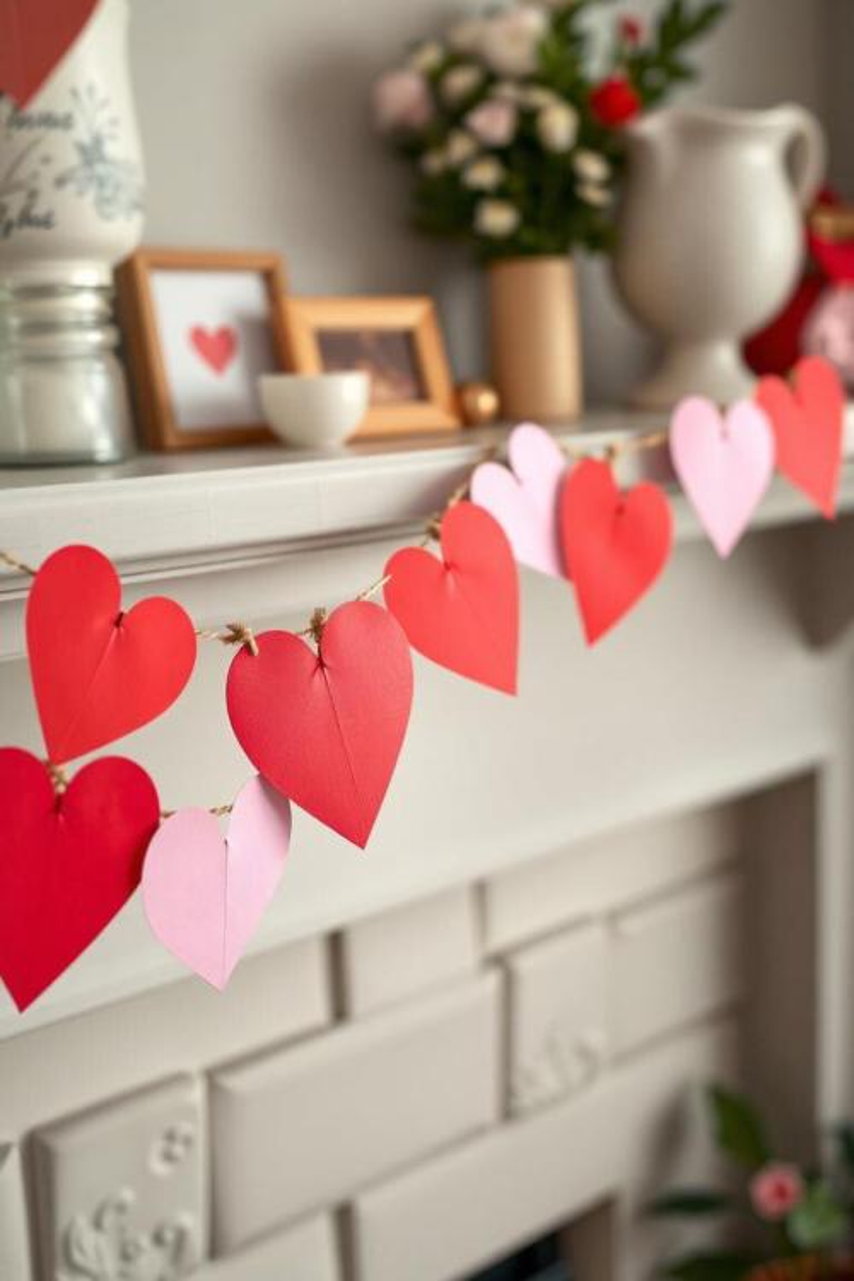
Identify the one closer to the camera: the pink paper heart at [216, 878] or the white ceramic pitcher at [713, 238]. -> pink paper heart
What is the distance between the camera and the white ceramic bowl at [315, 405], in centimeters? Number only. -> 111.6
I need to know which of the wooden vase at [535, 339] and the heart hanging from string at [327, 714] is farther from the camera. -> wooden vase
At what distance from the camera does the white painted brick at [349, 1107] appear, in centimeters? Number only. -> 129.2
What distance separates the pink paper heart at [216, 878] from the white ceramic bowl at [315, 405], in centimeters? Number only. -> 29.5
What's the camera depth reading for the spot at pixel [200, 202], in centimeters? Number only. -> 123.5
